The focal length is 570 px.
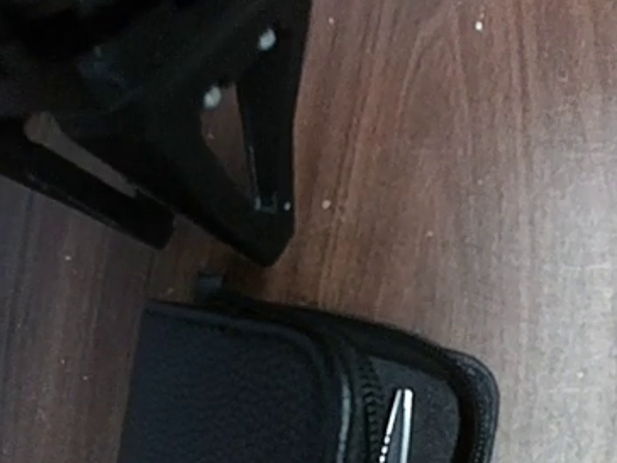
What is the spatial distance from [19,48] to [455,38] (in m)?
0.16

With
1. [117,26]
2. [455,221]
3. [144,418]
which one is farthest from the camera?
[455,221]

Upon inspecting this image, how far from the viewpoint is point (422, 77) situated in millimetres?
196

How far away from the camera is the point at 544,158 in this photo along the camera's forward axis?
0.18 meters

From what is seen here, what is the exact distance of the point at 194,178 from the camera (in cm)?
10.8

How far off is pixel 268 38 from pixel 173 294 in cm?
10.2

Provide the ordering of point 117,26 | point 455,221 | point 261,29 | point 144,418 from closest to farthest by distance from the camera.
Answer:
point 117,26 → point 261,29 → point 144,418 → point 455,221

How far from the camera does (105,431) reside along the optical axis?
0.18 m

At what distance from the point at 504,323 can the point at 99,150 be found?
0.419 ft

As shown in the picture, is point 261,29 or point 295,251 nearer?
point 261,29

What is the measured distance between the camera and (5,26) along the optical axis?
0.08 metres

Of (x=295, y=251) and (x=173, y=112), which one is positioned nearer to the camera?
(x=173, y=112)

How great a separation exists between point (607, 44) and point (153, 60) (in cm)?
17.3

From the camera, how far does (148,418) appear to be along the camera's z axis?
13.1 cm

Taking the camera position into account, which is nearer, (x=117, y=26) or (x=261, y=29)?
(x=117, y=26)

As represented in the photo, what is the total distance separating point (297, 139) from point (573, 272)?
0.337 feet

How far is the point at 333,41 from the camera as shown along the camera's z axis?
207 millimetres

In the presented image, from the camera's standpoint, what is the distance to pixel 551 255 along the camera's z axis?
0.17 metres

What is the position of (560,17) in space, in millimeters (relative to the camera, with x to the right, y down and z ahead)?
(95, -82, 192)

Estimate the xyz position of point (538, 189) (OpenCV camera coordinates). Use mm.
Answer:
(75, -15, 177)

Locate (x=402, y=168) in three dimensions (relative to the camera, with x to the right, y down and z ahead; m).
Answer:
(0.031, -0.021, 0.188)

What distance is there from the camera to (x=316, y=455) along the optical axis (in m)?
0.09
